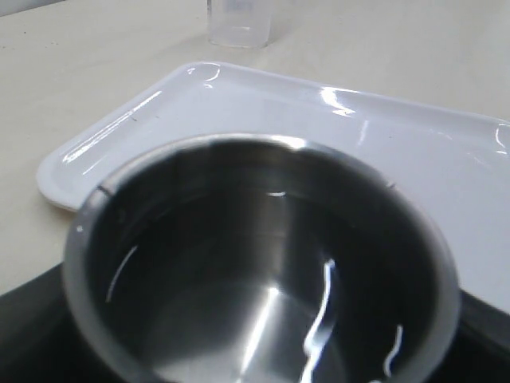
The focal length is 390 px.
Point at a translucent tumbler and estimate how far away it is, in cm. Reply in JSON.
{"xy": [240, 23], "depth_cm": 37.7}
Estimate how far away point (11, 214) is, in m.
0.183
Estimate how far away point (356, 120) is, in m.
0.277
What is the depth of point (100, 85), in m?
0.299
